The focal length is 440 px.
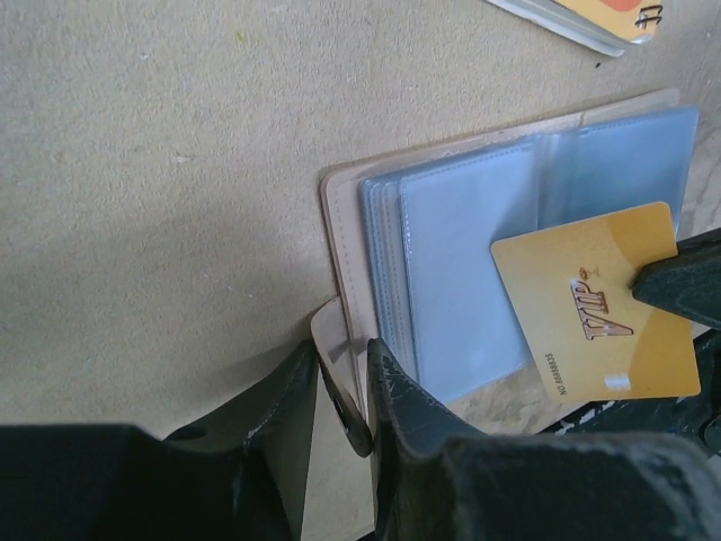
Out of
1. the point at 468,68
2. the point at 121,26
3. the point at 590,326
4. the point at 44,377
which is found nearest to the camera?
the point at 121,26

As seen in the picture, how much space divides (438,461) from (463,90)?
129 mm

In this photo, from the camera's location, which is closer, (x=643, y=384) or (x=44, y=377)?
(x=44, y=377)

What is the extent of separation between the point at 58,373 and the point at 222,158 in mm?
74

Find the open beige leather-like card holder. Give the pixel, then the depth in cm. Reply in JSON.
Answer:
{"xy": [340, 215], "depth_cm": 13.6}

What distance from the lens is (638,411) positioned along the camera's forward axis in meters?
0.269

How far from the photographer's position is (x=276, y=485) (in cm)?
7.4

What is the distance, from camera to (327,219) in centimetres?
13.6

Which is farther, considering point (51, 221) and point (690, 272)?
point (690, 272)

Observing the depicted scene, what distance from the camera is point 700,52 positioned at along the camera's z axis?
180 millimetres

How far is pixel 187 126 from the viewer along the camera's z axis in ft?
0.363

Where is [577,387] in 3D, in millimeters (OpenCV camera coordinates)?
(87, 46, 178)

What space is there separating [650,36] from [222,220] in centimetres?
15.4

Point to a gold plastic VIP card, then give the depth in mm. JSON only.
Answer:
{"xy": [586, 298], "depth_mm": 154}

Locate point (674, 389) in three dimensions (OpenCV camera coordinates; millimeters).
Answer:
(115, 43, 161)

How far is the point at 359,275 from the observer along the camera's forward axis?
5.71 inches

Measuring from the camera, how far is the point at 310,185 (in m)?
0.130

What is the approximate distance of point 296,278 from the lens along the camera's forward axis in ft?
0.457

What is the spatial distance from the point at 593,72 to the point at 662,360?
0.108 meters
